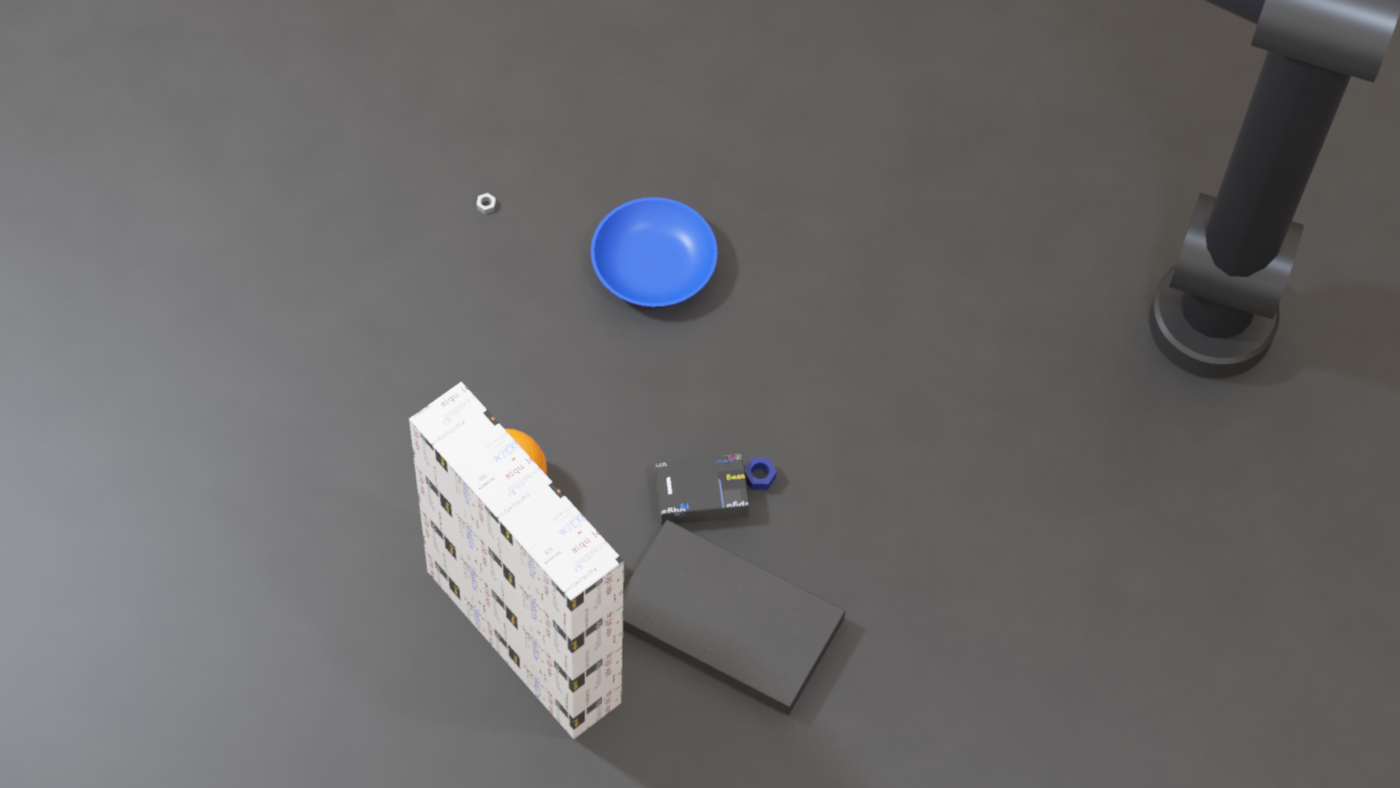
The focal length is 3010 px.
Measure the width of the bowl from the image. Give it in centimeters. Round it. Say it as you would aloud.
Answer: Twelve centimetres
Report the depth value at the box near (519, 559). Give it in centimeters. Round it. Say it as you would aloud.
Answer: Two hundred thirty-nine centimetres
